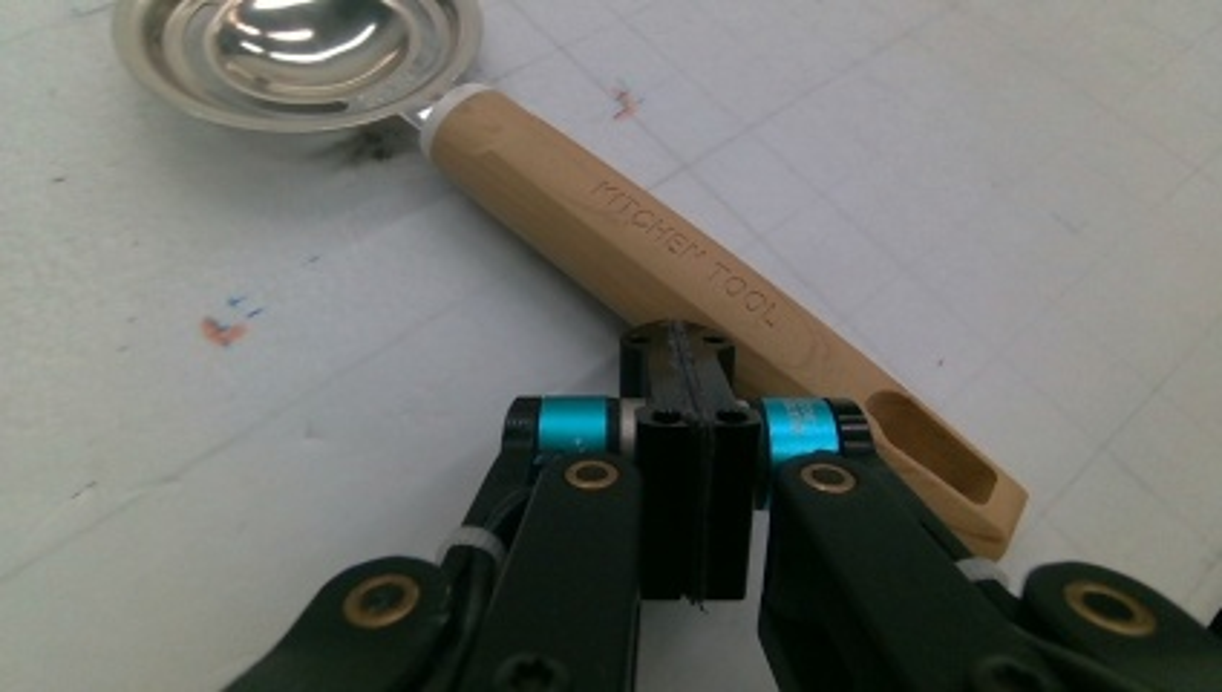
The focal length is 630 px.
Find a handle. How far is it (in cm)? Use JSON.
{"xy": [693, 266], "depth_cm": 10.0}
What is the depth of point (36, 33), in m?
0.149
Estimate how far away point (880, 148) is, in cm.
14.5
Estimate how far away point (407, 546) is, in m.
0.101
